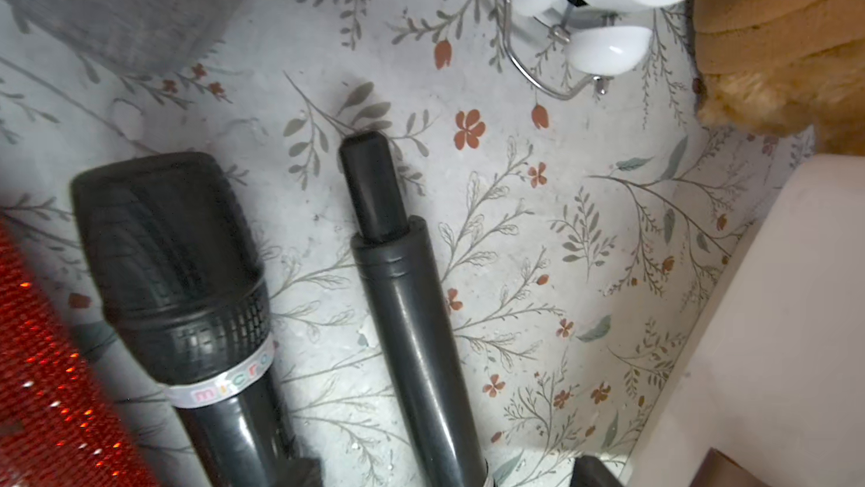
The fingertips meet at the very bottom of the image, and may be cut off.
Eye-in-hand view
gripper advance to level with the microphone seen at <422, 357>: 65 mm
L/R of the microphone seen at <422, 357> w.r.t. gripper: left
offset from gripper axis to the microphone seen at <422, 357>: left by 14 mm, then down by 21 mm
